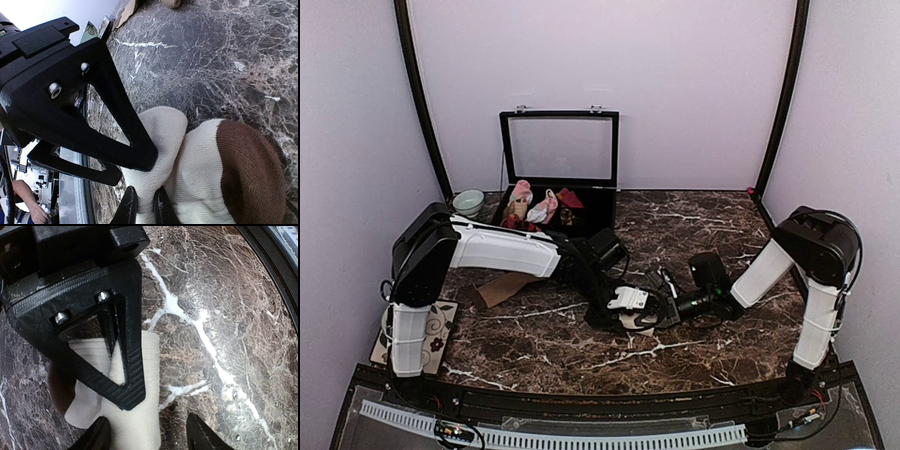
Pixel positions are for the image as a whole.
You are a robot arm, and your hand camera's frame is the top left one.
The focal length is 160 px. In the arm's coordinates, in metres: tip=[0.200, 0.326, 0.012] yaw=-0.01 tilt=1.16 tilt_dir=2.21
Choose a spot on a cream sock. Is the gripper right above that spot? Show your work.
Cream sock: pixel (205, 159)
Where the gripper would land: (167, 191)
Error right in the picture ≈ 0.040 m
Error up in the picture ≈ 0.019 m
Picture right, in the arm's axes = (cos(yaw), sin(yaw)) = (cos(-0.01), sin(-0.01)) = (1.000, -0.010)
Picture up, in the arm's axes = (-sin(yaw), cos(yaw)) = (0.010, 1.000)
Move = error right · picture right + error up · picture up = 0.040 · (1.000, -0.010) + 0.019 · (0.010, 1.000) = (0.040, 0.019) m
Target = tip + move = (0.200, 0.326) + (0.040, 0.019) = (0.240, 0.345) m
Length of the move = √(0.040² + 0.019²) = 0.044 m
Lined up (within 0.02 m)? 0.044 ≥ 0.02, so no
